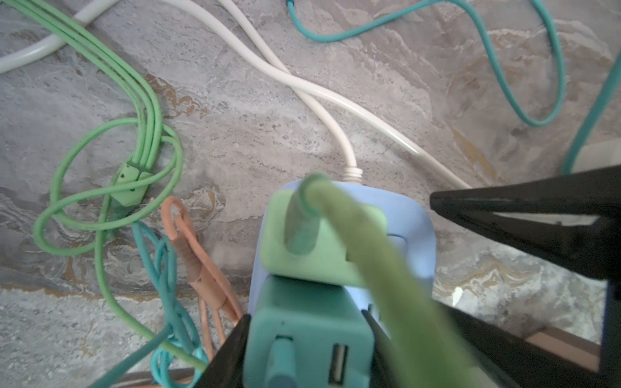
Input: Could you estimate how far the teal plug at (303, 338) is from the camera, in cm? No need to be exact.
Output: 7 cm
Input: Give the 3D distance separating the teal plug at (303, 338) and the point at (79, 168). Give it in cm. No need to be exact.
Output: 17 cm
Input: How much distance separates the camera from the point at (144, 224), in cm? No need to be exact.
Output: 14 cm
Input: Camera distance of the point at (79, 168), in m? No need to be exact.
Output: 0.13 m
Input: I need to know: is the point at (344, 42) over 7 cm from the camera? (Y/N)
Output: Y
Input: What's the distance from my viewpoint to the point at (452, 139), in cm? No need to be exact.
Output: 16 cm
